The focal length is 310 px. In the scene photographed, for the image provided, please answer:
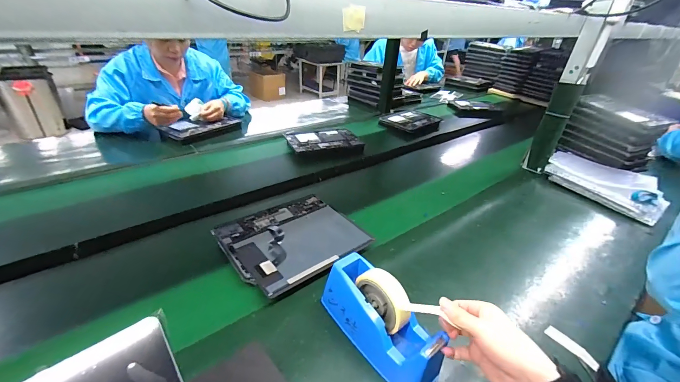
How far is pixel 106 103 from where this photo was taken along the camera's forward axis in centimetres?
100.9

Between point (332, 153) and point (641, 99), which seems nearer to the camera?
point (332, 153)

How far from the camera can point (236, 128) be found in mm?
1181

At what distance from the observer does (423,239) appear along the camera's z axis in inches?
27.45

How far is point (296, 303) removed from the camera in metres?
0.521

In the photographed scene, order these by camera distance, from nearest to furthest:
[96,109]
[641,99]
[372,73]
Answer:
[96,109] → [372,73] → [641,99]

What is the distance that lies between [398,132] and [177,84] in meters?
0.936

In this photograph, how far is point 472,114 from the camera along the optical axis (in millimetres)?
1551

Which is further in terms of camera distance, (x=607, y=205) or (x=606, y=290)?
(x=607, y=205)

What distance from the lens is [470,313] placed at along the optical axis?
38.3 centimetres

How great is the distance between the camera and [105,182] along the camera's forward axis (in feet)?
2.869

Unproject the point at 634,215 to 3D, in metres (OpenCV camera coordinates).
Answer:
(0.787, 0.066, 0.818)

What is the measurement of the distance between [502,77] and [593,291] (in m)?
1.771

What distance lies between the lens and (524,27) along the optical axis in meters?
0.631

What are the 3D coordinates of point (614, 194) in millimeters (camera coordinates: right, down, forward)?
(773, 10, 863)

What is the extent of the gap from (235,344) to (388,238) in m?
0.368

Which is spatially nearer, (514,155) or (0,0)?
(0,0)

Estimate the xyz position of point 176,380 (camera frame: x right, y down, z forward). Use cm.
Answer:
(-13.9, 16.1, 26.1)

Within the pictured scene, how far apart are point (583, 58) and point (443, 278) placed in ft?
2.392

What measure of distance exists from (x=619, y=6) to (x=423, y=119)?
681mm

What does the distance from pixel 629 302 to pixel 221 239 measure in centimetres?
79.3

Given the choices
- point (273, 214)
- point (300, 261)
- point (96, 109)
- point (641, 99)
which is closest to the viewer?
point (300, 261)

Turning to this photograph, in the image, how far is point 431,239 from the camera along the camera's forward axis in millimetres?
701
